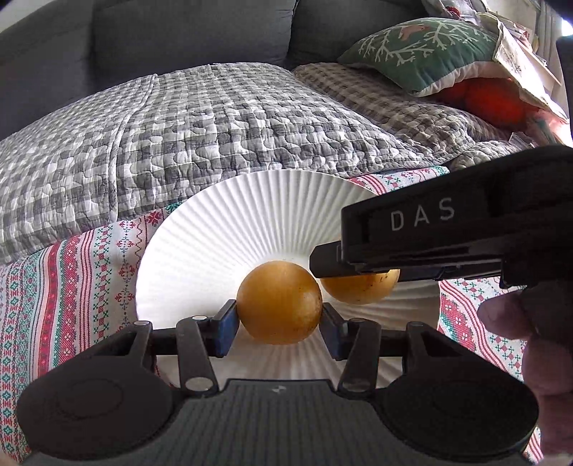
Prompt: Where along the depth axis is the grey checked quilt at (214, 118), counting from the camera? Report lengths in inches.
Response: 11.5 in

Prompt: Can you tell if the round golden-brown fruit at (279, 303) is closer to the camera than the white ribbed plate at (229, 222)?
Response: yes

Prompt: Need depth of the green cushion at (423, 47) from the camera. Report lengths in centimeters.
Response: 32.4 cm

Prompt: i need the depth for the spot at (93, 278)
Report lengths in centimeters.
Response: 20.3 cm

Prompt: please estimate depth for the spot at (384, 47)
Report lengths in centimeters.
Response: 39.6 cm

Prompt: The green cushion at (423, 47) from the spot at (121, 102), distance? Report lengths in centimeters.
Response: 57.1 cm

